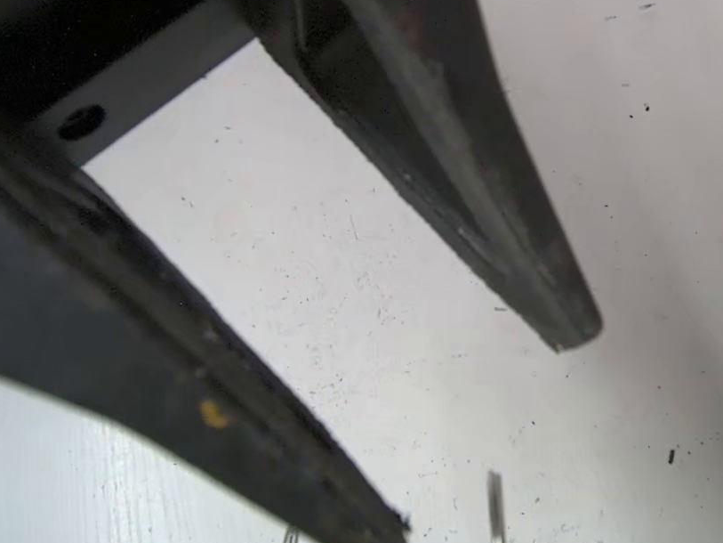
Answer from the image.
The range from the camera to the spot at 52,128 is 4.0 inches.
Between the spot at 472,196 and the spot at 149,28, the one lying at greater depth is the spot at 149,28.
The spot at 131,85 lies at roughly 4.2 inches from the camera.
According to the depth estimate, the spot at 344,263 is 15.3 inches from the camera.
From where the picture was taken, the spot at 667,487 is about 12.5 inches away.
